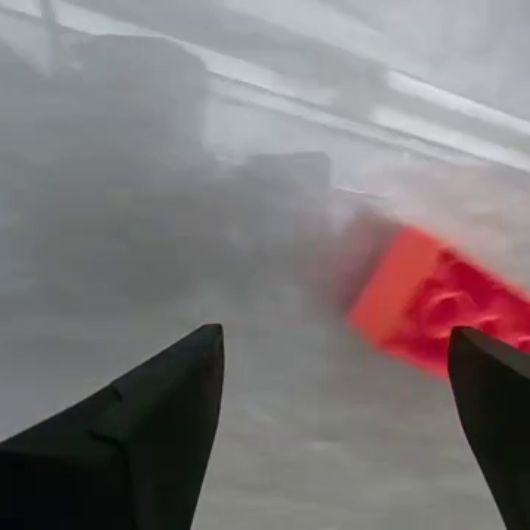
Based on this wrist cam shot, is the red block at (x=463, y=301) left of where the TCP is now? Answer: Nope.
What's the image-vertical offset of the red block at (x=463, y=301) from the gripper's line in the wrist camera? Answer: Up: 2mm.
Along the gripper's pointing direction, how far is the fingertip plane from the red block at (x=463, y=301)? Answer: 21mm.
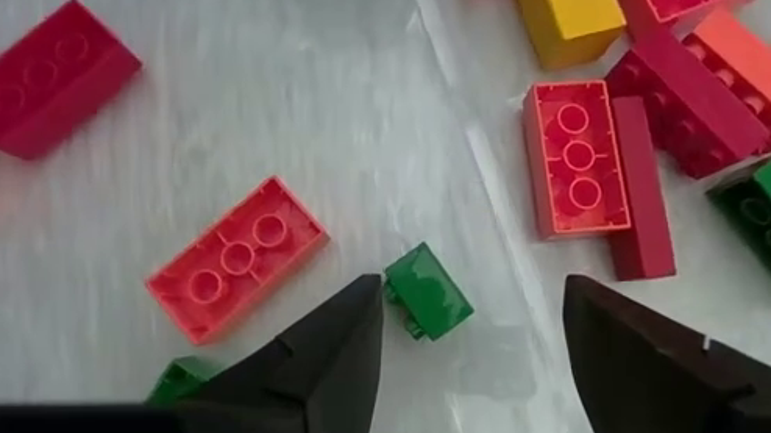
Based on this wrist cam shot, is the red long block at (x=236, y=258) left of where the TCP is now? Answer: Yep.
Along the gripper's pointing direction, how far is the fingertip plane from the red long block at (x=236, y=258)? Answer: 84mm.
